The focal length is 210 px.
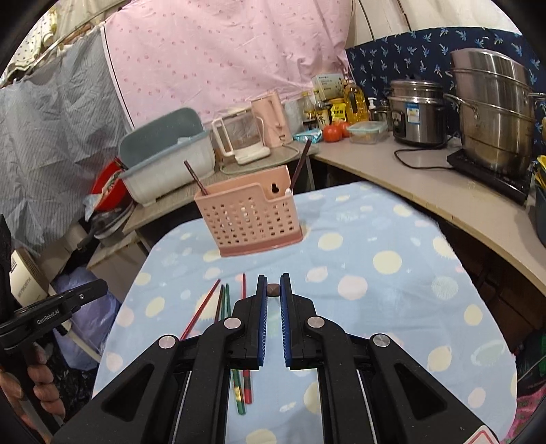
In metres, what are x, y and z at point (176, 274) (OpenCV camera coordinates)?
(-0.227, 0.102, 0.444)

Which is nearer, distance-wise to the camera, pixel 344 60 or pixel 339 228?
pixel 339 228

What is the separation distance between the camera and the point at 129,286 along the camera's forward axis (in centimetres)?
79.6

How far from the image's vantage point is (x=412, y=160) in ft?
1.754

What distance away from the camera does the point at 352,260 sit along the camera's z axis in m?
0.347

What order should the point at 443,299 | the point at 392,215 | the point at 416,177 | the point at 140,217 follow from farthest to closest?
the point at 140,217, the point at 416,177, the point at 392,215, the point at 443,299

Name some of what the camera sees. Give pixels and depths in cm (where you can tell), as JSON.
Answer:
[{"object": "cloth-covered table", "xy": [392, 290], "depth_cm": 27.2}, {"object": "brown chopstick", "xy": [273, 289]}]

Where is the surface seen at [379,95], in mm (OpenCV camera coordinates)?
(608, -782, 936)

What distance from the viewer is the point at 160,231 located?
0.756m

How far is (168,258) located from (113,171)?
0.739 meters

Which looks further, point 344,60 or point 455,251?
point 344,60

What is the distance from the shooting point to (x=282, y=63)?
0.876 metres

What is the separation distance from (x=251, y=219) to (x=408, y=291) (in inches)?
11.90

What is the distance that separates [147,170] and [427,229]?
87.2 cm

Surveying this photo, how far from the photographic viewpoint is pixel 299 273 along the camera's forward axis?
0.357 meters

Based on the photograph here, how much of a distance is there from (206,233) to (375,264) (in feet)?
1.419

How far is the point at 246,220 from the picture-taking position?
405 millimetres

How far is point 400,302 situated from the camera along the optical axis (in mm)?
251
